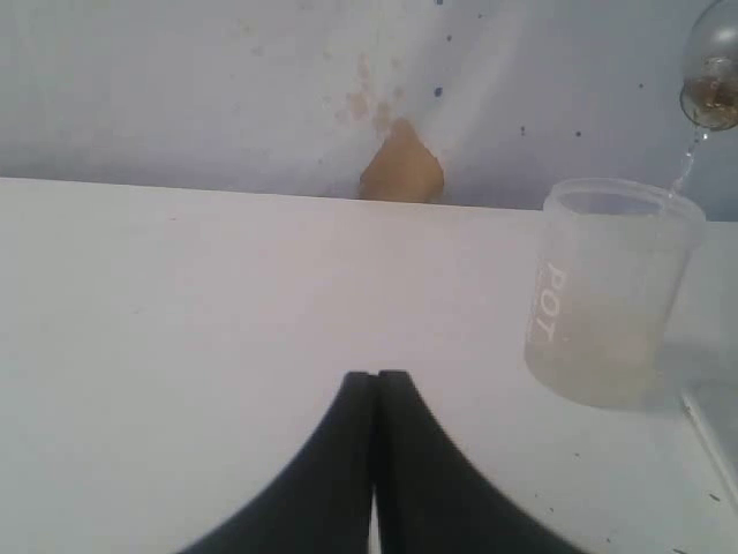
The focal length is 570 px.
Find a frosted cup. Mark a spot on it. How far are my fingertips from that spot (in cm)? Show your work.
Where the fingertips would meet: at (374, 402), depth ≈ 12.0 cm
Frosted cup: at (611, 302), depth ≈ 35.7 cm
Forward = object depth − fingertip depth = 35.7 − 12.0 = 23.7 cm
Right of the fingertips ≈ 15.1 cm
Down from the fingertips ≈ 0.0 cm
Total distance = √(forward² + right² + down²) = √(23.7² + 15.1² + 0.0²) = 28.1 cm
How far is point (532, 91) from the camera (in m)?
0.628
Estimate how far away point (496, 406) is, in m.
0.388
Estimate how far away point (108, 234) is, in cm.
56.1
